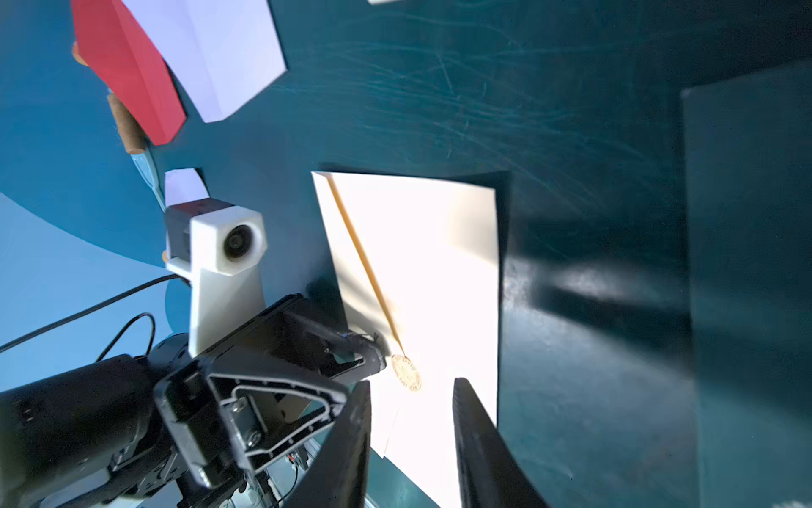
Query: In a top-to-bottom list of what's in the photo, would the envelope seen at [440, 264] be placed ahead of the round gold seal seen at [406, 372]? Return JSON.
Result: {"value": "yes"}
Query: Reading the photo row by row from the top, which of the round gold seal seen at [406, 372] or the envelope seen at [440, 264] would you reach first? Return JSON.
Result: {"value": "the envelope"}
